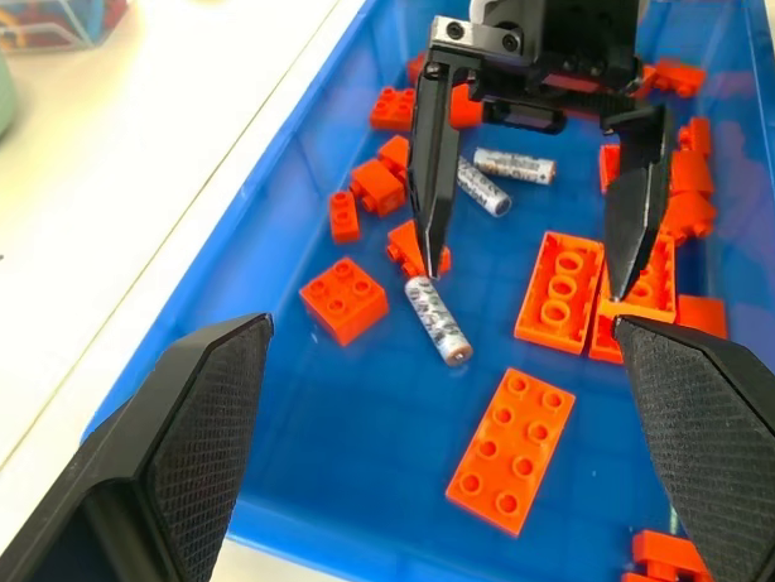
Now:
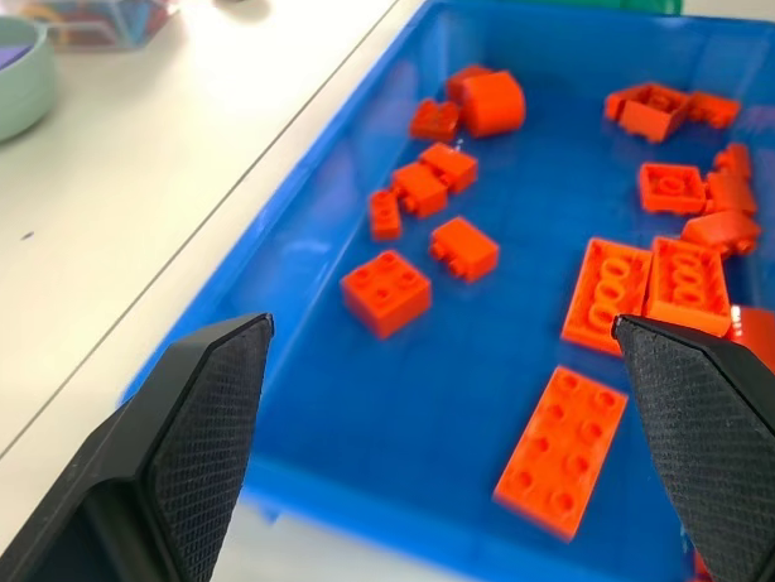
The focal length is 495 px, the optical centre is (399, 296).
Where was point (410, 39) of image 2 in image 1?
[361, 28]
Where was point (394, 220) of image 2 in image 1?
[353, 222]
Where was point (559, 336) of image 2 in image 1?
[511, 337]
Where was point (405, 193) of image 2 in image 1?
[364, 193]
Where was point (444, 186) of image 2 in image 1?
[402, 183]
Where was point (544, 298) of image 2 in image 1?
[501, 295]
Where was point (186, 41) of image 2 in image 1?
[144, 32]
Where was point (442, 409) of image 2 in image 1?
[400, 414]
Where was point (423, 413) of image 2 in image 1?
[382, 419]
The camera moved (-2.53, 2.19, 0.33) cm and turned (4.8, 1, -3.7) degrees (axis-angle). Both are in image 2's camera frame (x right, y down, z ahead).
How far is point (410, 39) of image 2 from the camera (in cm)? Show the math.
Match in image 1: (361, 28)
Lens distortion: small
With the camera's turn undone = (361, 28) rotated by (-4.8, -1, 3.7) degrees = (369, 77)
Disparity in x = 369 - 410 = -41 px
Pixels from centre = 369 - 399 = -30 px
Depth = (focal length * move right - pixels from centre * move ahead) / disparity = (495 * (-2.53) - (-30) * 0.33) / (-41) = (-1252.35 - (-9.9)) / (-41) = -1242.45 / (-41) = 30.3 cm
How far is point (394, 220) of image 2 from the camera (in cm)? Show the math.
Match in image 1: (353, 222)
Lens distortion: small
With the camera's turn undone = (353, 222) rotated by (-4.8, -1, 3.7) degrees = (348, 261)
Disparity in x = 348 - 394 = -46 px
Pixels from centre = 348 - 399 = -51 px
Depth = (focal length * move right - pixels from centre * move ahead) / disparity = (495 * (-2.53) - (-51) * 0.33) / (-46) = (-1252.35 - (-16.83)) / (-46) = -1235.52 / (-46) = 26.9 cm
